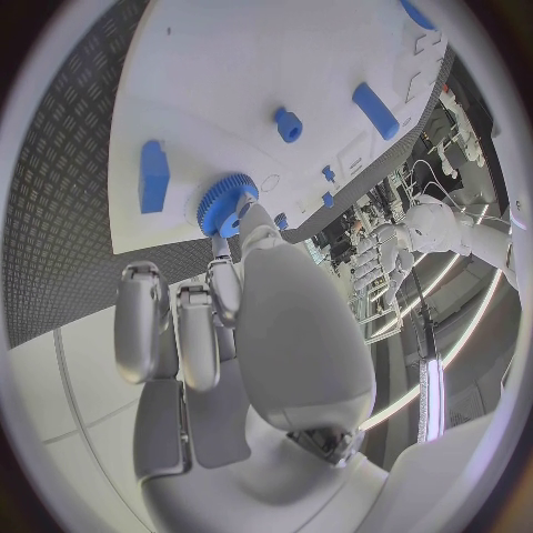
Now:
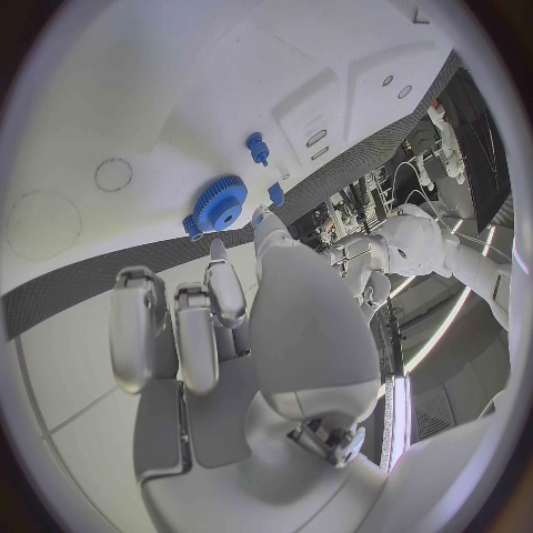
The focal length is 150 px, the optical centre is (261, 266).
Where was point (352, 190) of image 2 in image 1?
[378, 190]
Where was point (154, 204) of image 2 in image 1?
[271, 203]
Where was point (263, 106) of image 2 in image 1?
[334, 152]
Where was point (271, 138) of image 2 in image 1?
[333, 166]
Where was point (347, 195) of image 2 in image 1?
[373, 196]
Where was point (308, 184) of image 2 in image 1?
[345, 191]
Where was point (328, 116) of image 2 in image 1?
[362, 149]
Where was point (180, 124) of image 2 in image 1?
[303, 162]
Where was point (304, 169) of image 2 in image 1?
[345, 180]
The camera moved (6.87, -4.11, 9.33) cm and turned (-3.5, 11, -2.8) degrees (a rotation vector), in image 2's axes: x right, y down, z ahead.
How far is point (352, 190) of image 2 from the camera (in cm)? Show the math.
Same point in image 1: (378, 190)
Lens distortion: too large to triangulate
Depth by eye ≈ 67.7 cm
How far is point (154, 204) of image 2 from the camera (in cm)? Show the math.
Same point in image 1: (271, 203)
Lens distortion: too large to triangulate
Depth by eye ≈ 10.4 cm
